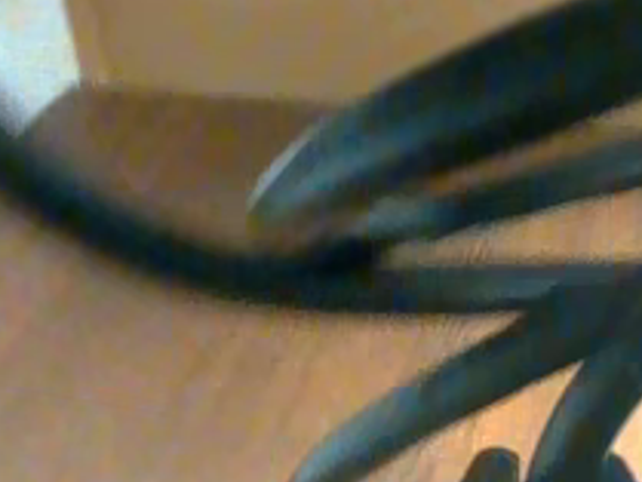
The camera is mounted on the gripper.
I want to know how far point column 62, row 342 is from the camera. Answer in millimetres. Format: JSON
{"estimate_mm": 673}
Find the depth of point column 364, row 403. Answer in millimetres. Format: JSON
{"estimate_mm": 592}
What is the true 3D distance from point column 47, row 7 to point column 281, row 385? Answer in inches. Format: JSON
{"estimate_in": 18.8}
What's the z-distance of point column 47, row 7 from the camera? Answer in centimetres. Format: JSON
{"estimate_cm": 93.1}
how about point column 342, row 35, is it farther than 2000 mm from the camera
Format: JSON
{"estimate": false}
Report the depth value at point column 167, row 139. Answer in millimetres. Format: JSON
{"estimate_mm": 891}
